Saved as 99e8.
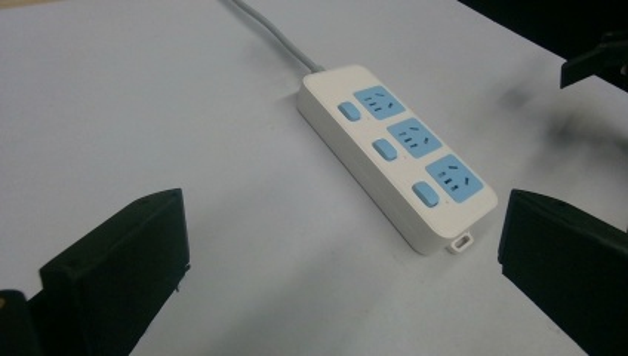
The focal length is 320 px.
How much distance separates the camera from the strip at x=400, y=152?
about 23.2 centimetres

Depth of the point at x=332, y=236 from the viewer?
about 21.2 centimetres

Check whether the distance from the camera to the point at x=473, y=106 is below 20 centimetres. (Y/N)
N

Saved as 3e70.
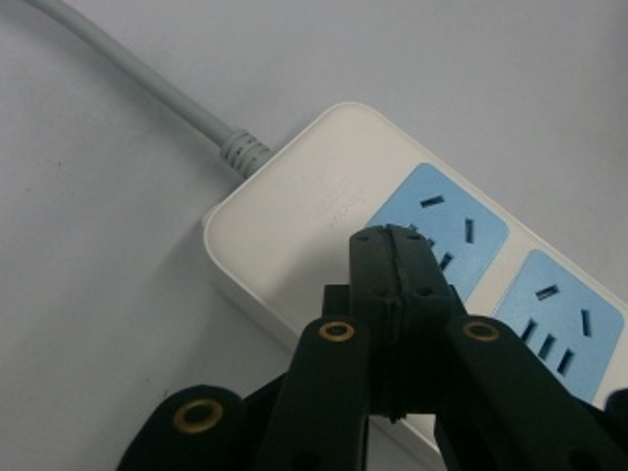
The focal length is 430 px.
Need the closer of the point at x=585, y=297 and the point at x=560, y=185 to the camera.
the point at x=585, y=297

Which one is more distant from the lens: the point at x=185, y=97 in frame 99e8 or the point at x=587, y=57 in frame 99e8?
the point at x=587, y=57 in frame 99e8

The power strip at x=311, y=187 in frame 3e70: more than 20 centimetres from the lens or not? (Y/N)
N

